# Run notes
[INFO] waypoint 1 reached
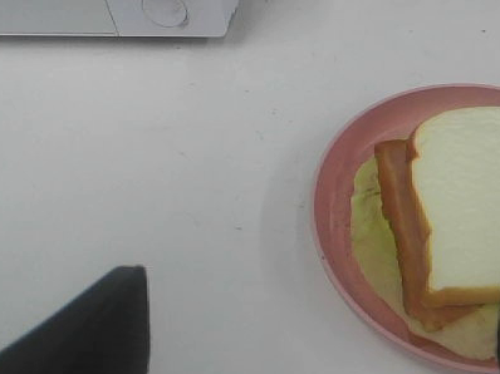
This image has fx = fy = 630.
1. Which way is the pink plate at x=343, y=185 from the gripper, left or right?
right
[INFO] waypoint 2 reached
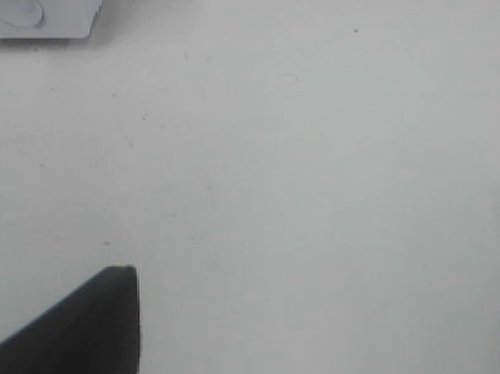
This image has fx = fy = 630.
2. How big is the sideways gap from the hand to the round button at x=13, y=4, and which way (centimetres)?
left: 22.4 cm
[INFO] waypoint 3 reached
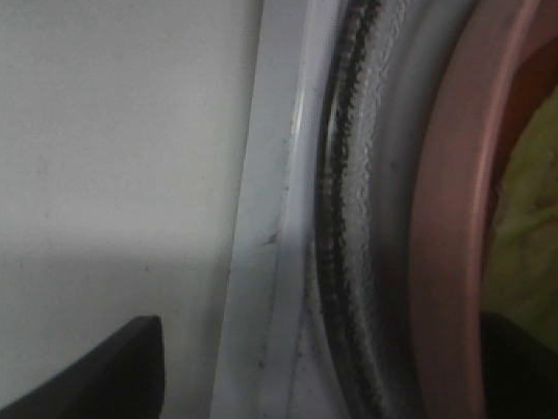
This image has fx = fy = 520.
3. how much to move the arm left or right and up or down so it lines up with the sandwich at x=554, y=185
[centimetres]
right: 6.1 cm and up: 3.2 cm
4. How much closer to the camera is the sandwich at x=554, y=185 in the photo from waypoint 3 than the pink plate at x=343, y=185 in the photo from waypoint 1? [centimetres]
29.2 cm
